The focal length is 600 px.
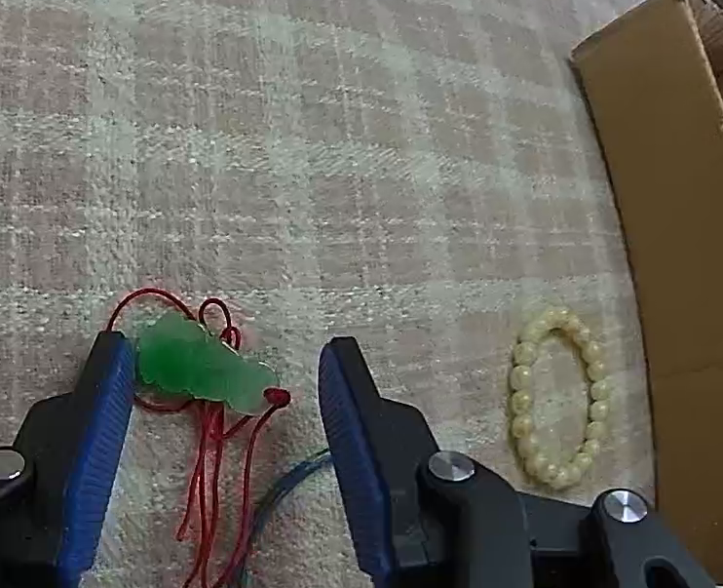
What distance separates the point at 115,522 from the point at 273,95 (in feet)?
0.371

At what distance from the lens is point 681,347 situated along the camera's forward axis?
0.738ft

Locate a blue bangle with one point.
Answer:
[316,579]

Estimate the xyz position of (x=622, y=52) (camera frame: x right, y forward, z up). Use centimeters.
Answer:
(11.8, 22.9, 9.7)

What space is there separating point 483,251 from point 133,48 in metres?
0.120

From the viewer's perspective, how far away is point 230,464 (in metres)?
0.128

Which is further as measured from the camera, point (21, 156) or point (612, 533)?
point (21, 156)

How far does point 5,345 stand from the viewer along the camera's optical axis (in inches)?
4.06

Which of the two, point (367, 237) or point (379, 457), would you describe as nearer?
point (379, 457)

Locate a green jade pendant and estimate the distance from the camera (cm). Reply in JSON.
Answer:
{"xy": [202, 371], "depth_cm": 12.2}

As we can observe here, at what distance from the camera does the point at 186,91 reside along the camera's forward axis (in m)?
0.138

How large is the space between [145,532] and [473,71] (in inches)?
7.24

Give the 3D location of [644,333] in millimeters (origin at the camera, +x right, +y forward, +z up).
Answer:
(124, 242, -21)

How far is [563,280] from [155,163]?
150 millimetres

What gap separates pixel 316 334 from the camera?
14.6 centimetres

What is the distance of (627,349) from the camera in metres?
0.233

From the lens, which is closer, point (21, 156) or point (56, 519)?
point (56, 519)

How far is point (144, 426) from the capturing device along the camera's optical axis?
0.118m

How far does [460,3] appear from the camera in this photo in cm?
21.8
